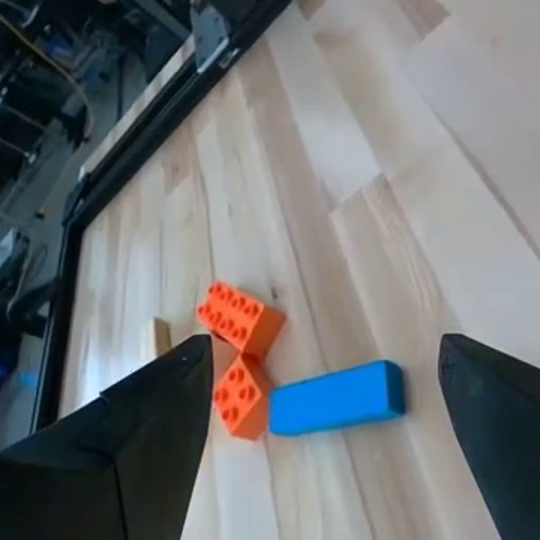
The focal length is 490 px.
Prompt: Is the blue block at (347, 398) small enough across to fit a 5.8 cm opening? (yes/no)
Response: yes

